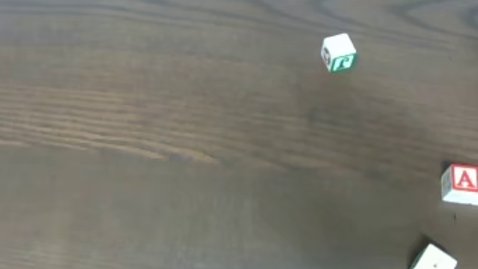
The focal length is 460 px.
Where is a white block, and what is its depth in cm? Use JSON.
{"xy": [432, 268], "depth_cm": 43.0}
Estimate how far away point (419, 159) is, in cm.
50.9
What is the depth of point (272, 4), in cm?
60.0
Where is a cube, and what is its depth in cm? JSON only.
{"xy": [338, 51], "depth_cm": 53.3}
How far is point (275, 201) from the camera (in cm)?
48.7
